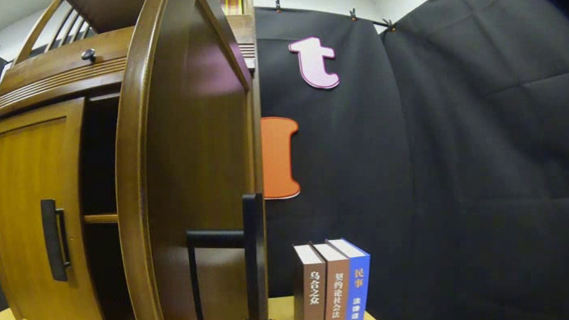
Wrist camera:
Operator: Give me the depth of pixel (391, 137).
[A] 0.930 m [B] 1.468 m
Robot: A
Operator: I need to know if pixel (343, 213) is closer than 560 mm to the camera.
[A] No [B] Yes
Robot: A
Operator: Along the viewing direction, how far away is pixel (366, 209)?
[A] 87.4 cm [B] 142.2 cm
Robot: A
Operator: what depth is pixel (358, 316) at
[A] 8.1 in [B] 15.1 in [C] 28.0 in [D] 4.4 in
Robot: B
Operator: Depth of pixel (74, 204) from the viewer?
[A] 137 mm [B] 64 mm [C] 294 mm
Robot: C
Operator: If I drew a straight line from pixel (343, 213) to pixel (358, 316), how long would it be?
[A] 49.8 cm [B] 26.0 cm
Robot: A
